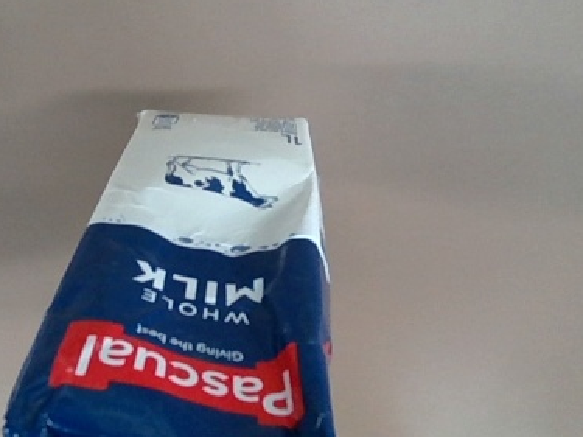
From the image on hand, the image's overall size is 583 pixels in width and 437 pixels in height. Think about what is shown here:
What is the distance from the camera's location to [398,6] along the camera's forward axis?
1.269 feet

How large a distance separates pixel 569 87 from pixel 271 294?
333 mm

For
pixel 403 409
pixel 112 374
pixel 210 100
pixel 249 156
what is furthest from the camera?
pixel 403 409

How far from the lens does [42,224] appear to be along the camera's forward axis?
0.440m

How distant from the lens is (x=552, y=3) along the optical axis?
0.392 meters

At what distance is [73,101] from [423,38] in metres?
0.230

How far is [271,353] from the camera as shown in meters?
0.137

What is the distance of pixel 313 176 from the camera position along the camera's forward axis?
0.229 metres

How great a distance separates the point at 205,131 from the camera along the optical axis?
10.15 inches

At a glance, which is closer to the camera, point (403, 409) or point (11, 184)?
point (11, 184)

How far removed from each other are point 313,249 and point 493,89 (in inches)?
11.05

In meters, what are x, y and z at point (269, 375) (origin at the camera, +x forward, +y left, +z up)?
(0.131, 0.005, -0.035)

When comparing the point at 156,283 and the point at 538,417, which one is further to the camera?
the point at 538,417

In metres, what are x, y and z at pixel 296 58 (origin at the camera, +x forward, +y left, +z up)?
(0.397, -0.002, 0.102)

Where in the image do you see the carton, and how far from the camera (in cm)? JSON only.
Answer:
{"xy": [201, 342], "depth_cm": 13.7}

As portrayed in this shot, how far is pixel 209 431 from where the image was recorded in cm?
11.4

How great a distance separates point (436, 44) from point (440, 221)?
0.127 m

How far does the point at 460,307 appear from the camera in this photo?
1.625 ft
